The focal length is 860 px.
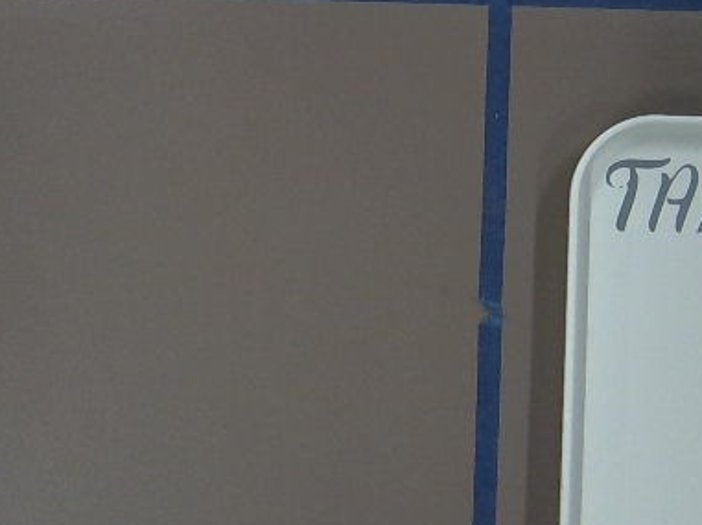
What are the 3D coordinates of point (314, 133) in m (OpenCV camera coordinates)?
(-0.016, -0.055, 0.364)

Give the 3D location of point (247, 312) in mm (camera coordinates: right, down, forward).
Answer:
(-44, 21, 369)

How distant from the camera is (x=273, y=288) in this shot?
1.209ft

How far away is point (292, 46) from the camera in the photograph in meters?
0.361

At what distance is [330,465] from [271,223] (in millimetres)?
106

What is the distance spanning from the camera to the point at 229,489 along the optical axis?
0.374 meters

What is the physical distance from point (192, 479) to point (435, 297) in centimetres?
13.0

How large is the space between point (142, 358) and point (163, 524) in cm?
7.1

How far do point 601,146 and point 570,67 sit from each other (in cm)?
3.7

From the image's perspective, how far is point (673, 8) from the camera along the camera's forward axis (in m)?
0.358

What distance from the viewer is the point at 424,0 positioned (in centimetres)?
35.9

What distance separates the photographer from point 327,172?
36.5cm

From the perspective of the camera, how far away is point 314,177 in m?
0.365

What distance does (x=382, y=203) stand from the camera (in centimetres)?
36.5

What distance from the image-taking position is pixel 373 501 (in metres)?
0.374

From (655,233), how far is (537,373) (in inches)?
3.05

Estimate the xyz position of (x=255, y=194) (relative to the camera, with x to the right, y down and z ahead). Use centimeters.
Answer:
(-4.1, -2.9, 36.6)

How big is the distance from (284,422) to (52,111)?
6.57 inches
